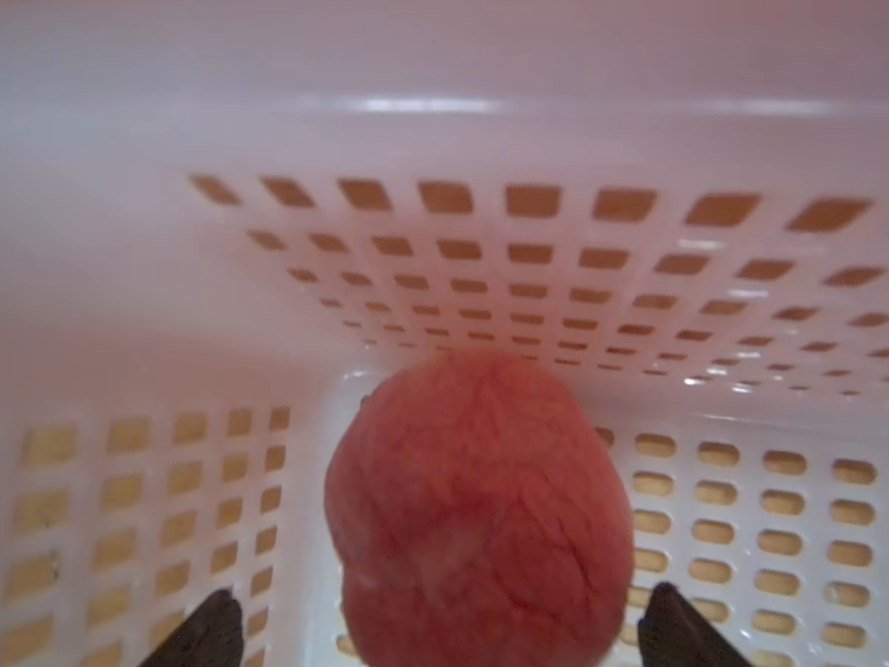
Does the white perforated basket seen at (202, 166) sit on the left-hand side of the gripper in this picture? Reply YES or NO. YES.
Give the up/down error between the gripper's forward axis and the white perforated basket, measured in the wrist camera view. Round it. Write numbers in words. Eight centimetres up.
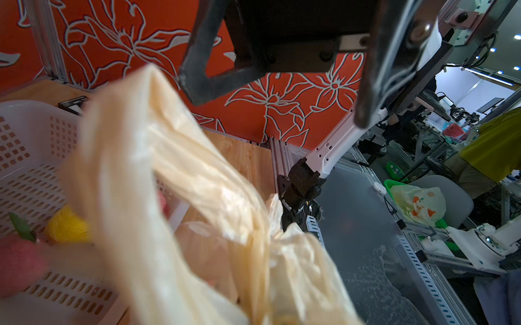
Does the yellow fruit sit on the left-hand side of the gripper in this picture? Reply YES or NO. YES.
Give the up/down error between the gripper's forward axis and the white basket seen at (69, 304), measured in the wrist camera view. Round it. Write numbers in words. Nineteen centimetres down.
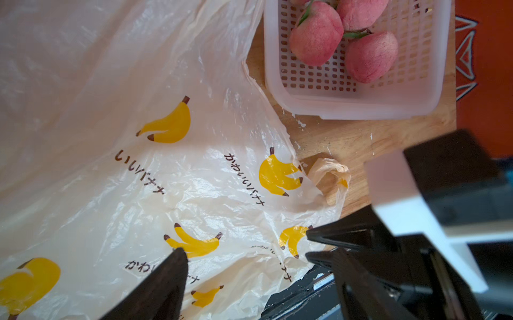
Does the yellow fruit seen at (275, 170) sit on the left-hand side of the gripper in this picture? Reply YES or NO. NO.
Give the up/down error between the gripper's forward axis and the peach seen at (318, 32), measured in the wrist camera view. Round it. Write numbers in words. Eleven centimetres up.
